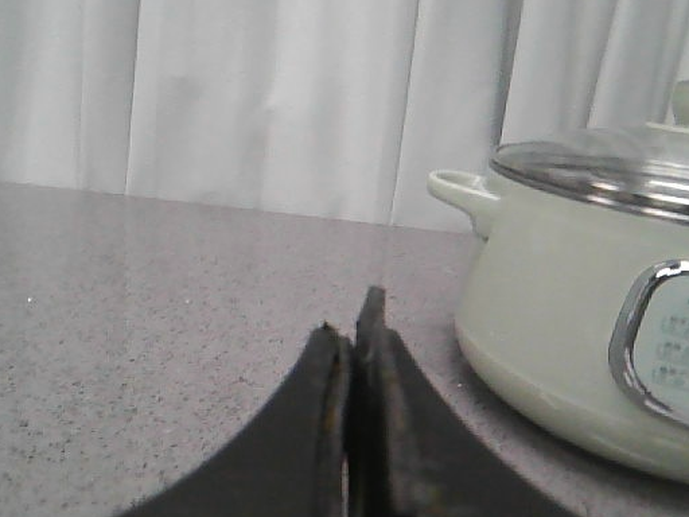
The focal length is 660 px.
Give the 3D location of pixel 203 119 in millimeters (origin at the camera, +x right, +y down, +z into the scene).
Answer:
(-163, -162, 764)

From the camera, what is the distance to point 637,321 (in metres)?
0.299

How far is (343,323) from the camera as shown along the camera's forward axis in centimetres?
48.5

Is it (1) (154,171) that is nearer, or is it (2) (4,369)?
(2) (4,369)

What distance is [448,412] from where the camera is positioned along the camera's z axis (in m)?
0.091

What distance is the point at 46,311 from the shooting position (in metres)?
0.455

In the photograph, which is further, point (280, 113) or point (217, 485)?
point (280, 113)

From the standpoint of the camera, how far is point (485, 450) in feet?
0.264

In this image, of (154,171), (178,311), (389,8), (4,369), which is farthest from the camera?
(154,171)

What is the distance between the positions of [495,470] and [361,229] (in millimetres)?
693

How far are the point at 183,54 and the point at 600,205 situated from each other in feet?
1.841

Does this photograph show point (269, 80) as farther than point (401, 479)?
Yes

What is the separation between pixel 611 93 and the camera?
0.746 metres

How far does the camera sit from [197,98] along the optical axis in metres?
0.755

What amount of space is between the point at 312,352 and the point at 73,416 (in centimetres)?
26.2

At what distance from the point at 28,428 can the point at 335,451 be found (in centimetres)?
28.4

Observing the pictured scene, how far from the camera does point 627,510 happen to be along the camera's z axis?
30.8 cm

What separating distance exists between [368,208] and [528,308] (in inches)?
18.62

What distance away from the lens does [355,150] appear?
0.780 metres

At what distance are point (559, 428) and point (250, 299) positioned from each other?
25.7cm

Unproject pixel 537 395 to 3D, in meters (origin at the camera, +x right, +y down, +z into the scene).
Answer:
(0.099, 0.070, 0.340)

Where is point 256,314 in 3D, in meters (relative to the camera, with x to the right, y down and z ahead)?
(-0.064, 0.041, 0.487)

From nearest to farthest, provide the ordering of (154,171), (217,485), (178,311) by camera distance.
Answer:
(217,485) → (178,311) → (154,171)
